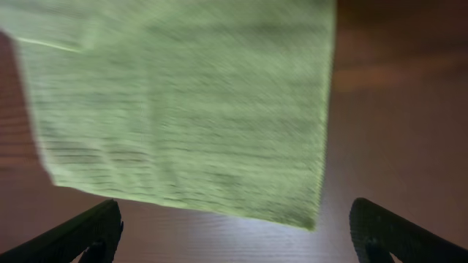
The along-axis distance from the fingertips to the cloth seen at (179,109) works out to 0.13 metres.
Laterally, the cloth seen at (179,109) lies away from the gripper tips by 0.05 metres left.
